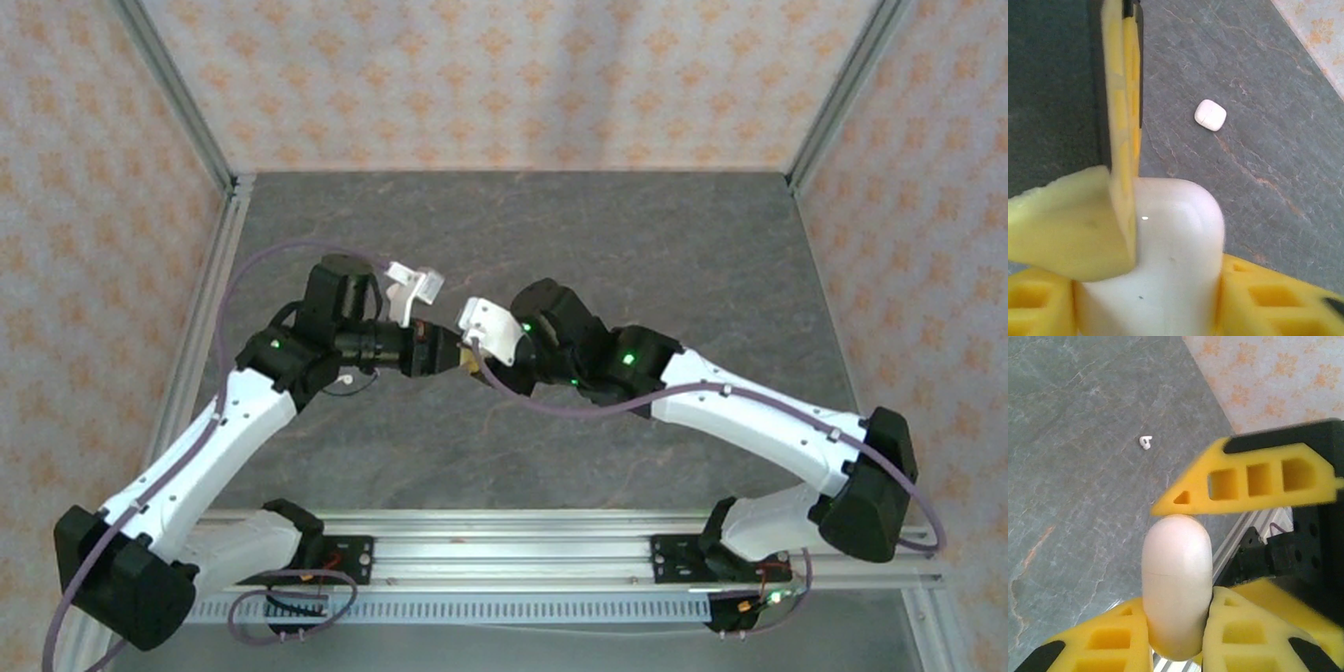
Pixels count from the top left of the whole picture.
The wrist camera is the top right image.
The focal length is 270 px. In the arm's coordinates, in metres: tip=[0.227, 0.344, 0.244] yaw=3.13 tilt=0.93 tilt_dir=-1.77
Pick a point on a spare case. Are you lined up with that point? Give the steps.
Spare case: at (1209, 116)
Spot straight below the gripper: (1150, 268)
Error right in the picture ≈ 0.141 m
Error up in the picture ≈ 0.235 m
Picture right, in the arm's axes = (cos(yaw), sin(yaw)) = (cos(3.13), sin(3.13)) = (-1.000, 0.012)
Picture up, in the arm's axes = (-sin(yaw), cos(yaw)) = (-0.012, -1.000)
Move = error right × picture right + error up × picture up = 0.141 × (-1.000, 0.012) + 0.235 × (-0.012, -1.000) = (-0.144, -0.233) m
Goal = tip + move = (0.227, 0.344) + (-0.144, -0.233) = (0.083, 0.111) m
Length of the move = √((-0.144)² + (-0.233)²) = 0.274 m
Lined up (within 0.02 m)? 0.274 ≥ 0.02, so no
